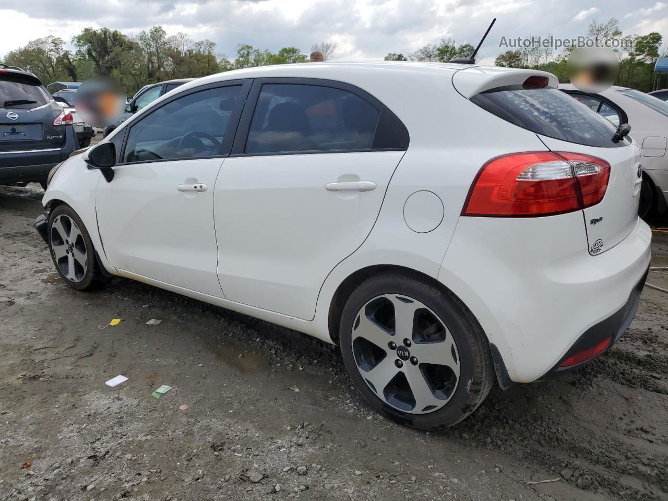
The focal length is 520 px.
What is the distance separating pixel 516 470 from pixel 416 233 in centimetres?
109

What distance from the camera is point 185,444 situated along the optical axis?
2.39 m

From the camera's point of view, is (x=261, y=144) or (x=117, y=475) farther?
(x=261, y=144)

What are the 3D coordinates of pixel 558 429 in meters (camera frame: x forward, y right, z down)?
(2.45, 1.05, 0.84)

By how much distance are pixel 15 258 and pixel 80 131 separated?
670cm

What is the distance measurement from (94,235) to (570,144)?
3230 millimetres

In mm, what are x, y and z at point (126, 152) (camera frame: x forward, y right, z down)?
(3600, -1428, -677)

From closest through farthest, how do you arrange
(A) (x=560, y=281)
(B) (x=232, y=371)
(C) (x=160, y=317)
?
(A) (x=560, y=281)
(B) (x=232, y=371)
(C) (x=160, y=317)

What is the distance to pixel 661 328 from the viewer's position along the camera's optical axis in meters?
3.44

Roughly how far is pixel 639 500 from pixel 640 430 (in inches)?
19.3

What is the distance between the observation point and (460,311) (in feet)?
6.98

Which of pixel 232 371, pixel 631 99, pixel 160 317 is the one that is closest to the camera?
pixel 232 371

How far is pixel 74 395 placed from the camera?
2.81 meters

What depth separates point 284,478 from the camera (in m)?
2.17

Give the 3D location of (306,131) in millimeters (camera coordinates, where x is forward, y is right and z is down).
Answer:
(2645, -139, -603)

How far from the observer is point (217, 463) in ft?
7.41

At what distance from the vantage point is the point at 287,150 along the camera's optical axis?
270cm

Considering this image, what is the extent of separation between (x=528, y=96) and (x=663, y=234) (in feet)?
14.0

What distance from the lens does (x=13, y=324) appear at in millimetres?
3732

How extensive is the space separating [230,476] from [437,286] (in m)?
1.17

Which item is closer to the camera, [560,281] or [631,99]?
[560,281]

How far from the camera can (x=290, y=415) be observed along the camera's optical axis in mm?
2598
